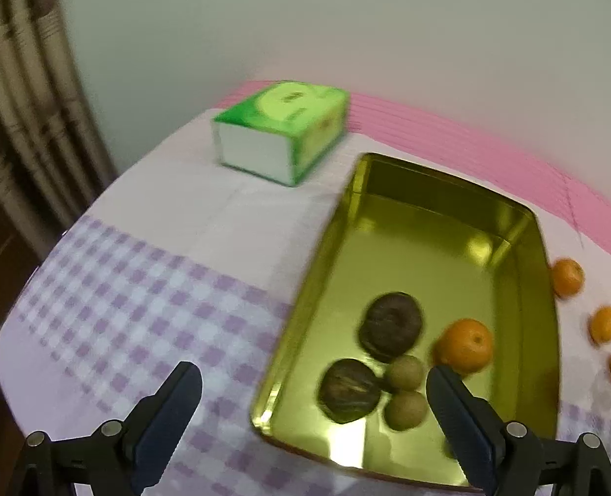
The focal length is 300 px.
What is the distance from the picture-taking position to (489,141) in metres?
0.38

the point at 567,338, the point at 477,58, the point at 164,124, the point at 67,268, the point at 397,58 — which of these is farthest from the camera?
the point at 164,124

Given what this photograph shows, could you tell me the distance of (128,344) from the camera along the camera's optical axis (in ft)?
0.61

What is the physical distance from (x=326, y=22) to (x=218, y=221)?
0.37 m

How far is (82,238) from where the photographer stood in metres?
0.25

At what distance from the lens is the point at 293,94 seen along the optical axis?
0.976 feet

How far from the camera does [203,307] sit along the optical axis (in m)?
0.21

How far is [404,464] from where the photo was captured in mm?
141

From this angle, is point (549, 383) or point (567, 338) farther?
point (567, 338)

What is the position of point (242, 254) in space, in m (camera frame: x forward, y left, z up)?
(0.236, 0.050, -0.005)

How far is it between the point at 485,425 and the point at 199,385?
0.323 ft

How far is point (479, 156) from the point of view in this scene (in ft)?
1.15

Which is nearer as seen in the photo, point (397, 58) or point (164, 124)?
point (397, 58)

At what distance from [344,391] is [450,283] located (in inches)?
5.10

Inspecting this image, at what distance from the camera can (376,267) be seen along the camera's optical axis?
0.757 ft

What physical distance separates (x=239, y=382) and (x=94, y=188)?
1.06m

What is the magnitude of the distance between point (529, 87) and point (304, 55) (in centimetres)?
35.9

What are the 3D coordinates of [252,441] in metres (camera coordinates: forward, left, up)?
(0.151, 0.033, -0.114)

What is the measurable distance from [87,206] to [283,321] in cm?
104.9

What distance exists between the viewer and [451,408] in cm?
8.0

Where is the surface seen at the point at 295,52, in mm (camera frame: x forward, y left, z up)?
(436, 19, 334)

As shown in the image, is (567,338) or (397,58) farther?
(397,58)

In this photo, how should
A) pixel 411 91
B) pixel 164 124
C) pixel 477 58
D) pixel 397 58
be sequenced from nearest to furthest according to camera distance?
pixel 477 58 < pixel 397 58 < pixel 411 91 < pixel 164 124
